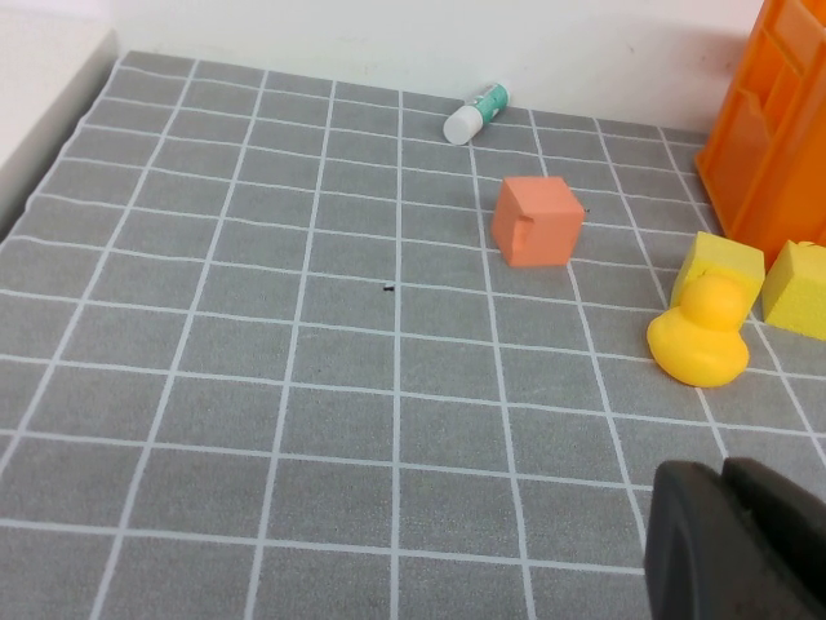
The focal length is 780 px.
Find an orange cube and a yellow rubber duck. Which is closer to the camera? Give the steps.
Orange cube: at (537, 218), depth: about 42.4 cm
Yellow rubber duck: at (695, 341), depth: about 38.1 cm
Depths: 38.1 < 42.4
Closer: yellow rubber duck
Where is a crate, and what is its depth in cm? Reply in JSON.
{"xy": [762, 164], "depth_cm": 44.8}
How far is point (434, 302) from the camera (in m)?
0.41
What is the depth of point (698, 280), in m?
0.39
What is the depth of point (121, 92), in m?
0.54
